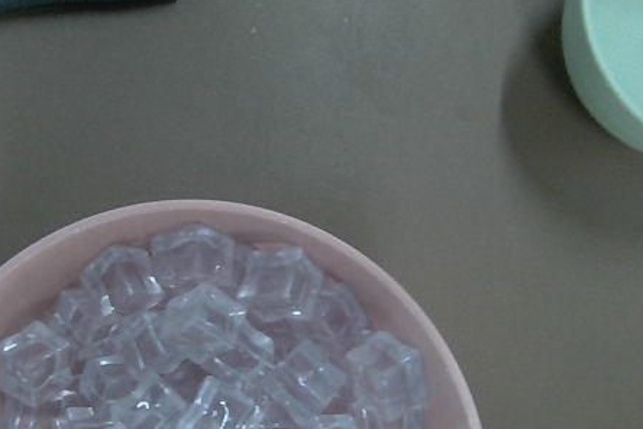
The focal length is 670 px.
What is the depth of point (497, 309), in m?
0.328
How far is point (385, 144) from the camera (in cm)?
33.0
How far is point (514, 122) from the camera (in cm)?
33.4
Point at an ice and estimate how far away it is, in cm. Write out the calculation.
Location: (34, 370)
Opposite edges: (16, 333), (51, 396)
Size in pixels = sqrt((51 - 16)**2 + (396 - 333)**2) = 72 px
True size ~ 2.9 cm
Depth = focal length * true size / size in pixels = 670 * 2.9 / 72 = 27.0 cm
